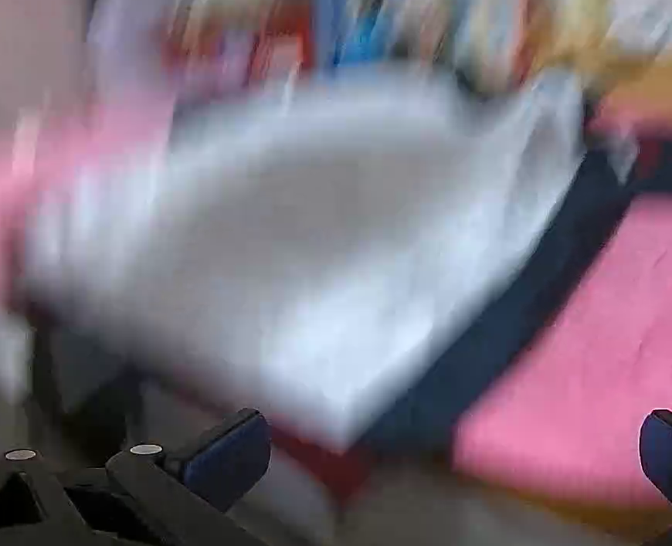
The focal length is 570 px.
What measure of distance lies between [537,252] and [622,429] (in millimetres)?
151

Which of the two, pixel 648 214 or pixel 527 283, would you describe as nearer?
pixel 527 283

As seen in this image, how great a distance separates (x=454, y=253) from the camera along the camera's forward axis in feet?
1.157

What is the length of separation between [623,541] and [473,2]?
742 mm

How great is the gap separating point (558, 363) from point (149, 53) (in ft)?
3.222

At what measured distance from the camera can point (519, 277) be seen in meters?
0.329

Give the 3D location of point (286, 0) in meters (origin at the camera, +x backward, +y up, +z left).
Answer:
(-0.874, 0.439, 0.096)

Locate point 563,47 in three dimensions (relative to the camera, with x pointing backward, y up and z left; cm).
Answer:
(-69.1, 30.5, -29.2)

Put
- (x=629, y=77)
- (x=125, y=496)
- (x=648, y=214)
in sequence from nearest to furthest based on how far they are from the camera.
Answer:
(x=125, y=496)
(x=648, y=214)
(x=629, y=77)

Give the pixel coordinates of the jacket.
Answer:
(307, 241)

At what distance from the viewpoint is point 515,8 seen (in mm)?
710

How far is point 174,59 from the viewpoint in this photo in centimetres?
102.7

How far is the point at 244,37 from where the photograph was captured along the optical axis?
94.4cm

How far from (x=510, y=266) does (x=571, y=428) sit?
131 mm

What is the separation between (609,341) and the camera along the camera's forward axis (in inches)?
10.75

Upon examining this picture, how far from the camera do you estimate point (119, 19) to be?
0.925m

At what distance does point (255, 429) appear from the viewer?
0.121m

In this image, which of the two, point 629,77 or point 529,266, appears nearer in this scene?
point 529,266
